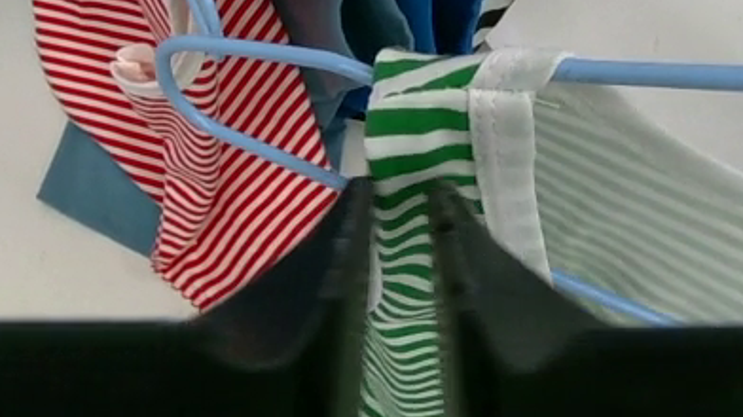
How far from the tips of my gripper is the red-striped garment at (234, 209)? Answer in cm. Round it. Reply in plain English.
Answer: The Euclidean distance from the gripper fingertips to the red-striped garment at (234, 209) is 35 cm.
